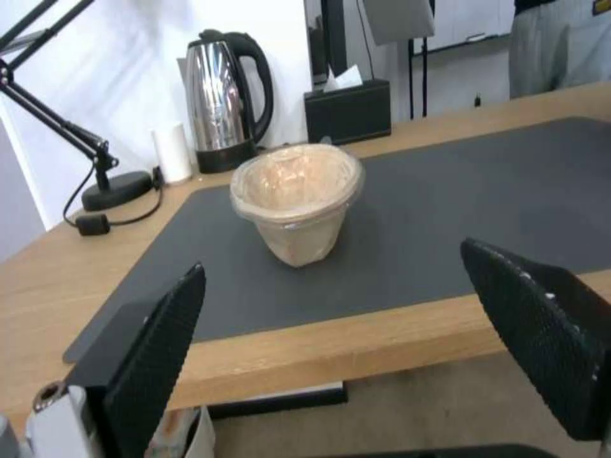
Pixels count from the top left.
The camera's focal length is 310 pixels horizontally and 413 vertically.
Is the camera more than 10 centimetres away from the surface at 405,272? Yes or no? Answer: yes
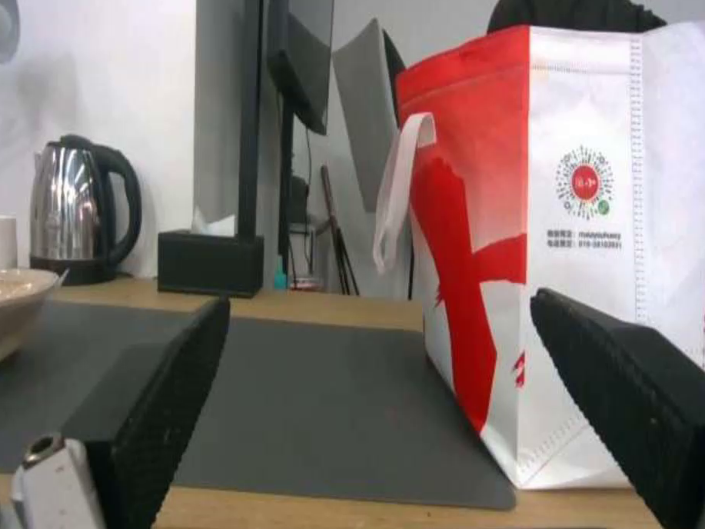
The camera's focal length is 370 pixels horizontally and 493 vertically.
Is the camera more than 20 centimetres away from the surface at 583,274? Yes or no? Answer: yes
